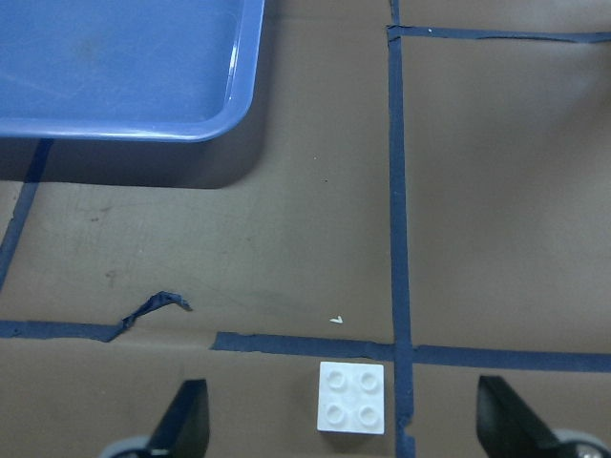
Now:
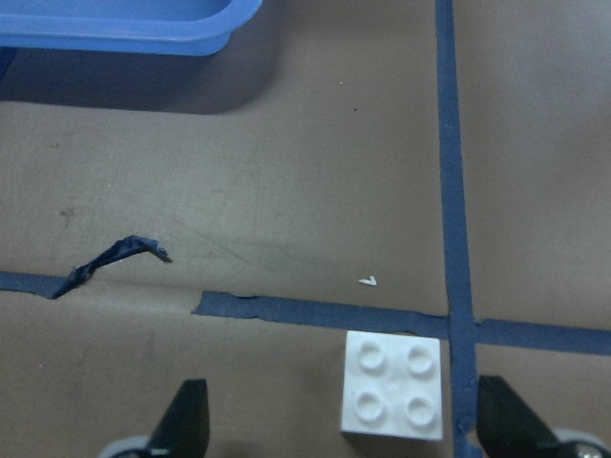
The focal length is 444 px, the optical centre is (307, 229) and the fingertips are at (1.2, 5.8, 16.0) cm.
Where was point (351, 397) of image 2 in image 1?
[323, 408]
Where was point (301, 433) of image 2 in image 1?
[290, 432]
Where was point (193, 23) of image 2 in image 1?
[200, 124]
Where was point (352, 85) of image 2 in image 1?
[324, 160]
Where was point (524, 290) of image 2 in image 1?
[449, 322]
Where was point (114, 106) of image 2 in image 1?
[138, 184]
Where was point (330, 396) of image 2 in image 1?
[310, 405]
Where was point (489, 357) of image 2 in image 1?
[422, 373]
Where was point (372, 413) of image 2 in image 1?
[337, 418]
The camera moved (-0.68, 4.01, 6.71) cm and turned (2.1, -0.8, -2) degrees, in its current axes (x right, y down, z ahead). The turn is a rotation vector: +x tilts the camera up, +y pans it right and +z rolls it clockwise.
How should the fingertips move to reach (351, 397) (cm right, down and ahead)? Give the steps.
In image 1: (323, 408)
Lens distortion: small
With the camera's turn undone = (323, 408) rotated by (-2.1, 0.8, 2) degrees = (323, 428)
Parallax in y = 428 − 397 = 31 px
Pixels from centre = 428 − 229 = 199 px
Depth = (focal length × move down − pixels from centre × move ahead) / parallax = (444 × 4.01 − 199 × 6.71) / 31 = (1780.44 − 1335.29) / 31 = 445.15 / 31 = 14.4 cm
Right of the camera = (x − centre x) × depth / focal length = (351 − 307) × 14.4 / 444 = 1.4 cm
Down from the camera = (y − centre y) × depth / focal length = (397 − 229) × 14.4 / 444 = 5.4 cm
Offset = (right, down, depth) − fingertips = (1.4, 5.4, 14.4) − (1.2, 5.8, 16.0) = (0.2, -0.4, -1.6) cm
If I closed now, would that point be between the fingertips? yes
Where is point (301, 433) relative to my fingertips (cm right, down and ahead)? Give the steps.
In image 1: (290, 432)
Lens distortion: small
With the camera's turn undone = (290, 432) rotated by (-2.1, 0.8, 2) degrees = (288, 451)
Parallax in y = 451 − 433 = 18 px
Pixels from centre = 451 − 229 = 222 px
Depth = (focal length × move down − pixels from centre × move ahead) / parallax = (444 × 4.01 − 222 × 6.71) / 18 = (1780.44 − 1489.62) / 18 = 290.82 / 18 = 16.2 cm
Right of the camera = (x − centre x) × depth / focal length = (301 − 307) × 16.2 / 444 = -0.2 cm
Down from the camera = (y − centre y) × depth / focal length = (433 − 229) × 16.2 / 444 = 7.4 cm
Offset = (right, down, depth) − fingertips = (-0.2, 7.4, 16.2) − (1.2, 5.8, 16.0) = (-1.4, 1.6, 0.2) cm
If I closed now, would that point be between the fingertips? maybe
